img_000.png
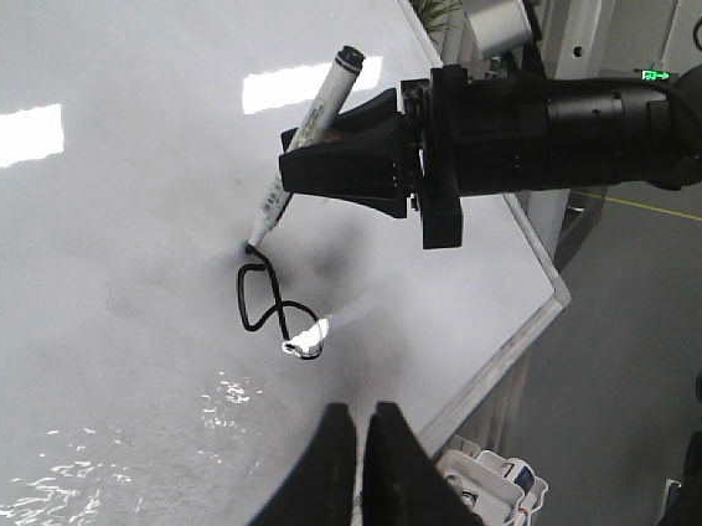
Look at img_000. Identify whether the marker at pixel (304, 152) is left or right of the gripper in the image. left
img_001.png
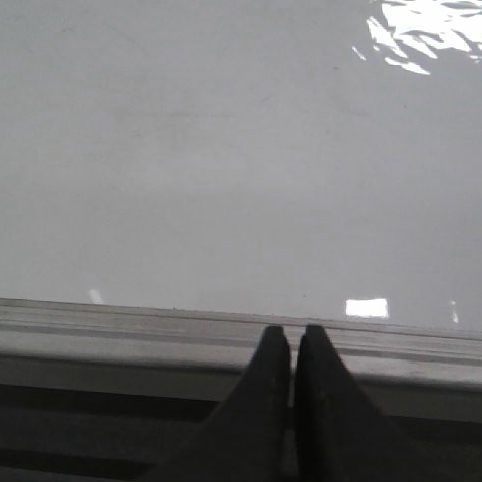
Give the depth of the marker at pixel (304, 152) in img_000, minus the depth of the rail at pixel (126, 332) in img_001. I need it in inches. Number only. 5.6
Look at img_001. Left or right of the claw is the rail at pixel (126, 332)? left
